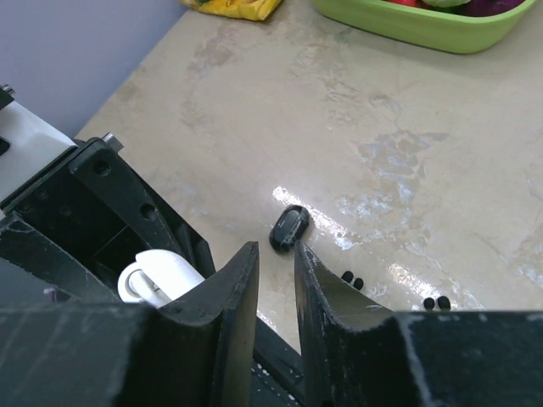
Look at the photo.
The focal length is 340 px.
Q: What's the camera depth reading for the surface at (79, 260), in meters? Roughly is fine.
A: 0.18
Q: In this picture, how far from the camera is the surface at (132, 93), in meters? Roughly is fine.
A: 0.64
Q: Estimate the camera's range to the surface at (271, 97). Give it in meters. Roughly is fine.
A: 0.54
